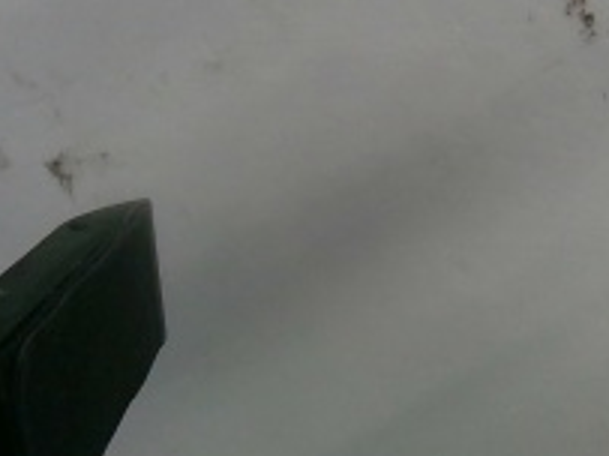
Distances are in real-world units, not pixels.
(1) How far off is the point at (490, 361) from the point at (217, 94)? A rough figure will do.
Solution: 88 millimeters.
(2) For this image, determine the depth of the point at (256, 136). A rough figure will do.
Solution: 143 millimeters.
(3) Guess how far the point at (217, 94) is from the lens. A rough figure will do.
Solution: 142 millimeters.
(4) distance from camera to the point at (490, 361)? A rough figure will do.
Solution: 154 millimeters.
